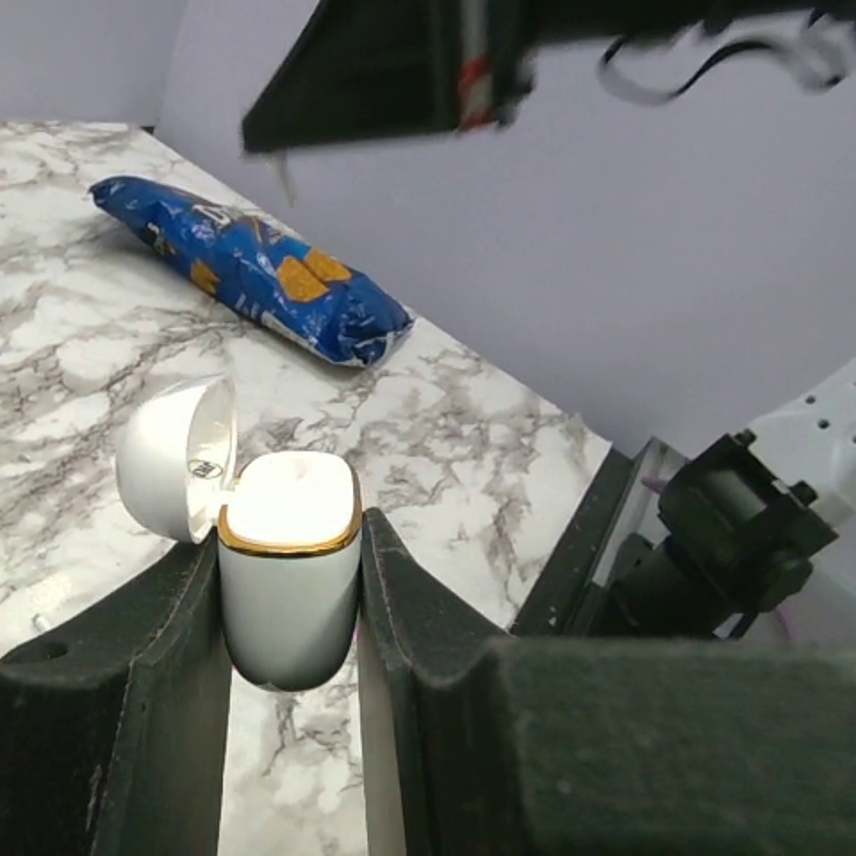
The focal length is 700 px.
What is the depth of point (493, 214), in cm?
74.5
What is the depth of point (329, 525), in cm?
10.7
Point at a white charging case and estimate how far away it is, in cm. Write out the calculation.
Position in the image: (284, 518)
Edge pixels: (169, 388), (349, 648)
Apparent size = sqrt((349 - 169)^2 + (648 - 388)^2) = 316 px
Real size ≈ 5.0 cm
Depth = focal length * real size / apparent size = 700 * 5.0 / 316 = 11.1 cm
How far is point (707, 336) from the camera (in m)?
0.679
